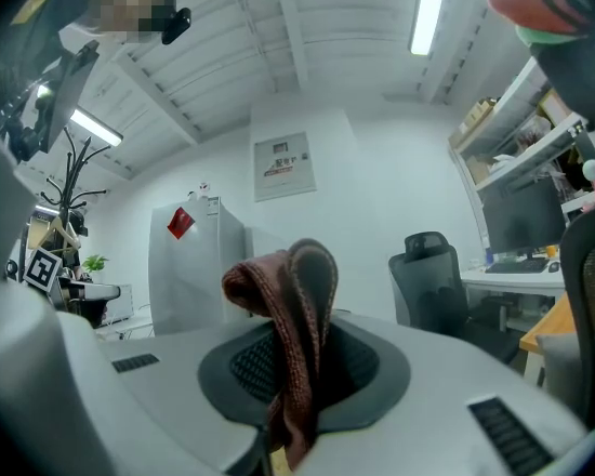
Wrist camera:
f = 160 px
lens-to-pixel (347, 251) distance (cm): 101.4
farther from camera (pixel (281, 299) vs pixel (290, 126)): pixel (290, 126)
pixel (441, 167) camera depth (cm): 115.3
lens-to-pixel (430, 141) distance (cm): 120.8
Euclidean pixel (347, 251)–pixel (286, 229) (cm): 43.8
